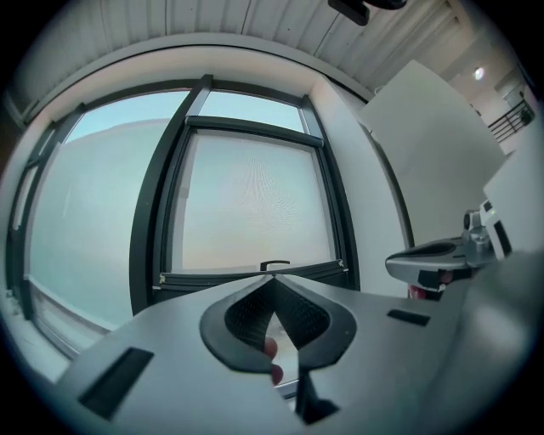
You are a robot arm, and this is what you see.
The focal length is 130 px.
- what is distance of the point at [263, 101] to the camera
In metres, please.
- 0.909 m
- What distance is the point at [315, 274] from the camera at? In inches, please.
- 20.8 in
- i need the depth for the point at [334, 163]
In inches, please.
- 28.1 in
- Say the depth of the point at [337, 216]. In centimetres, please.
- 63.7 cm
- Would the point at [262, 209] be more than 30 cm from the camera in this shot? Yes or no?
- yes
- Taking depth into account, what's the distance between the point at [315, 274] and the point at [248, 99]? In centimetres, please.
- 135.3 cm
